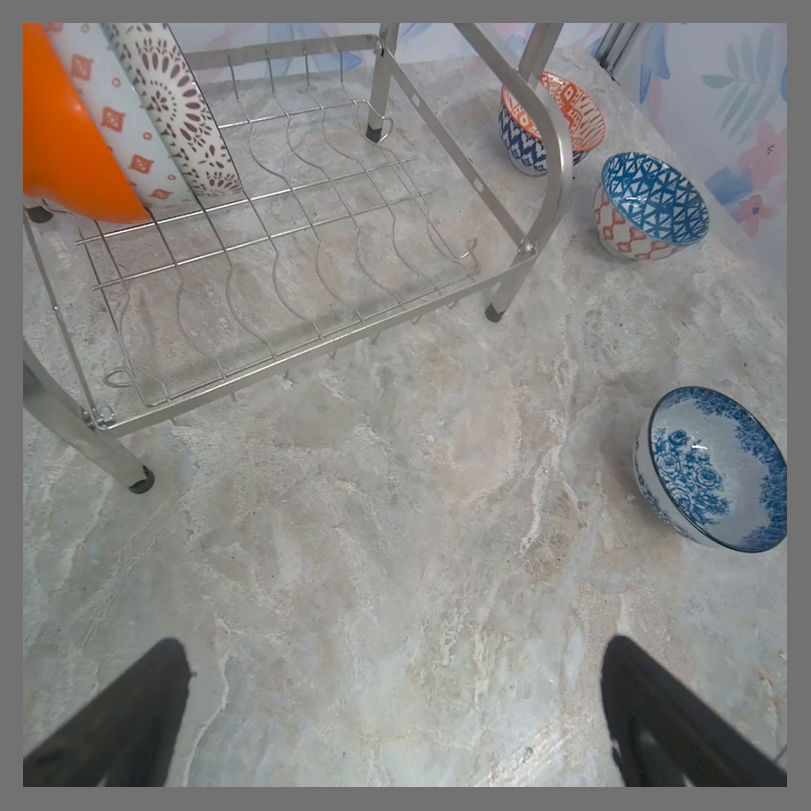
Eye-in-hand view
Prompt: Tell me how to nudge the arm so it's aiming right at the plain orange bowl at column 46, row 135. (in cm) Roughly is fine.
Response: Left: 18 cm; up: 11 cm.

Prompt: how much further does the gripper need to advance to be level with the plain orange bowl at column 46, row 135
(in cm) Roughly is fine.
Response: About 20 cm.

